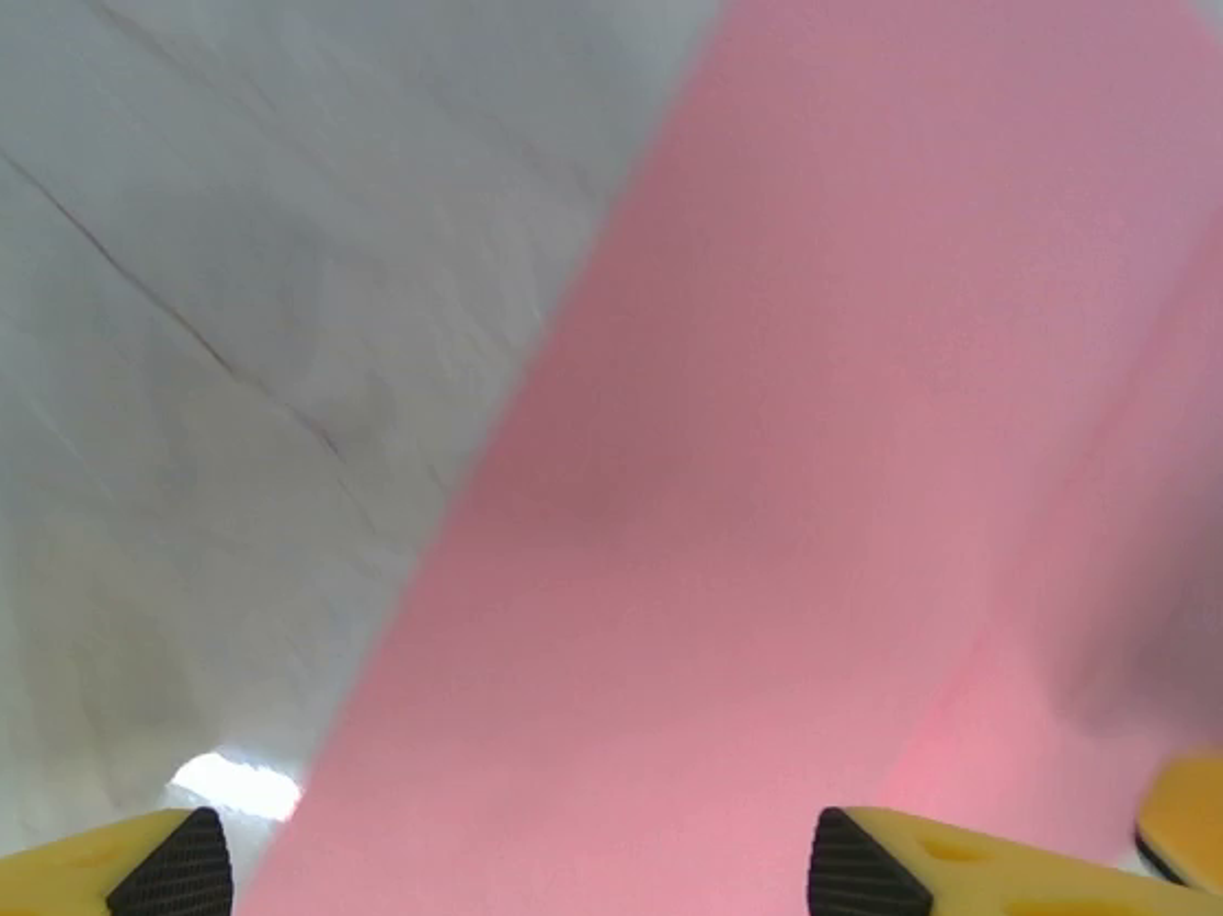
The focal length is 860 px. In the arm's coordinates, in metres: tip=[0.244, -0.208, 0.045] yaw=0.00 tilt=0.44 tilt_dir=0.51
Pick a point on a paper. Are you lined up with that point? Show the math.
Paper: at (763, 505)
Where the gripper would land: (435, 739)
Error right in the image: about 0.050 m
Error up in the image: about 0.029 m
Image right, in the arm's axes = (cos(yaw), sin(yaw)) = (cos(0.00), sin(0.00)) = (1.000, 0.000)
Image up, in the arm's axes = (-sin(yaw), cos(yaw)) = (0.000, 1.000)
Move = error right * image right + error up * image up = 0.050 * (1.000, 0.000) + 0.029 * (0.000, 1.000) = (0.050, 0.029) m
New position = tip + move = (0.244, -0.208) + (0.050, 0.029) = (0.294, -0.179) m
Distance to move = sqrt(0.050^2 + 0.029^2) = 0.058 m
Lined up (within 0.02 m)? 0.058 >= 0.02, so no
